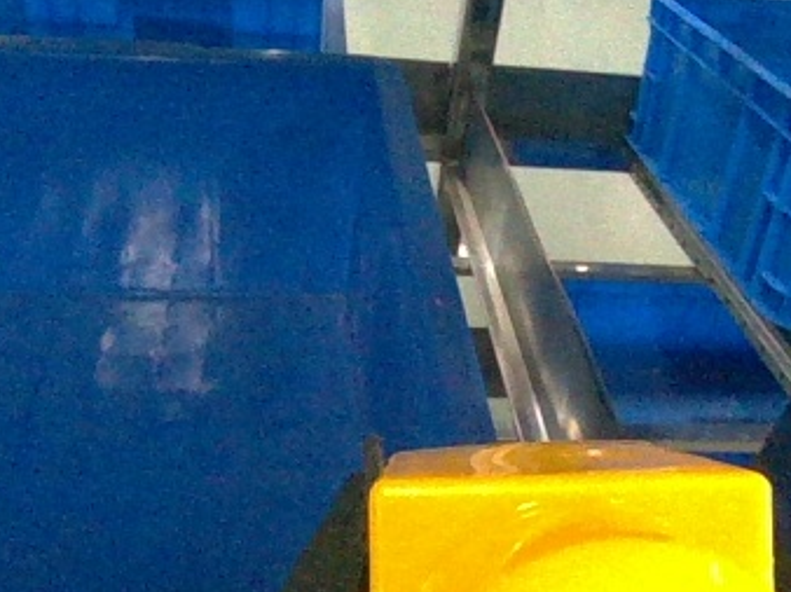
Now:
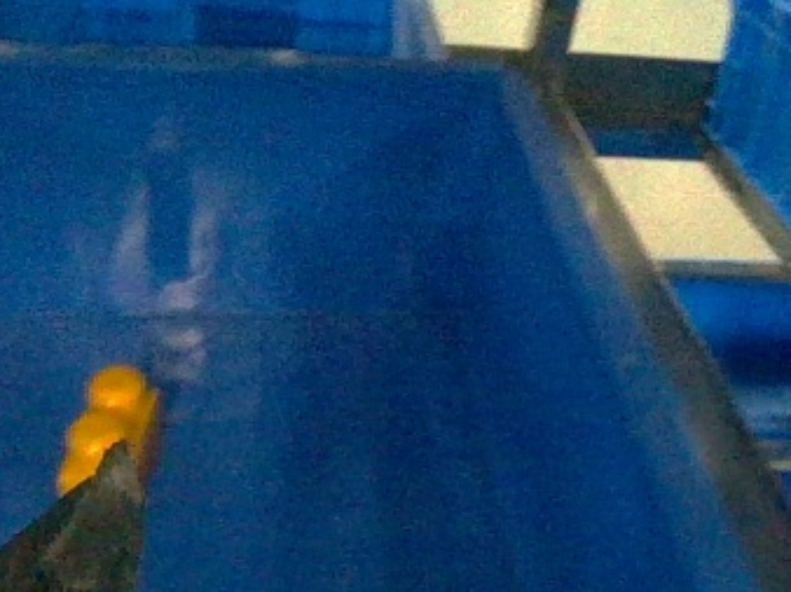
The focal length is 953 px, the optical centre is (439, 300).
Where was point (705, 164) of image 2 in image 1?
[631, 175]
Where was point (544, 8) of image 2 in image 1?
[469, 21]
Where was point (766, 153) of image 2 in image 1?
[677, 159]
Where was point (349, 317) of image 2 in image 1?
[248, 299]
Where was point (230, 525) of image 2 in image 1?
[108, 481]
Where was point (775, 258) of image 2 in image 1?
[690, 261]
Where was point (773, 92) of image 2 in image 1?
[683, 101]
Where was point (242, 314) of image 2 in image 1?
[144, 291]
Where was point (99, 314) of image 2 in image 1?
[6, 293]
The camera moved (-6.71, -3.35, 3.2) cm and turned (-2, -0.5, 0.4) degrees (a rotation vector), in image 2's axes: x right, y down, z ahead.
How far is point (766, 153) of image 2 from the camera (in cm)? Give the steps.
Match in image 1: (677, 159)
Lens distortion: small
Without the rotation = (677, 159) rotated by (2, 0.5, -0.4) degrees = (686, 123)
Parallax in x = 686 - 766 = -80 px
Pixels from centre = 686 - 439 = 247 px
Depth = (focal length * move right - pixels from centre * move ahead) / parallax = (953 * (-6.71) - 247 * 3.2) / (-80) = (-6394.63 - 790.4) / (-80) = -7185.03 / (-80) = 89.8 cm
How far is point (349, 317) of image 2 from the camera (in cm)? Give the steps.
Match in image 1: (248, 299)
Lens distortion: small
Without the rotation = (248, 299) rotated by (2, 0.5, -0.4) degrees = (256, 267)
Parallax in x = 256 - 349 = -93 px
Pixels from centre = 256 - 439 = -183 px
Depth = (focal length * move right - pixels from centre * move ahead) / parallax = (953 * (-6.71) - (-183) * 3.2) / (-93) = (-6394.63 - (-585.6)) / (-93) = -5809.03 / (-93) = 62.5 cm
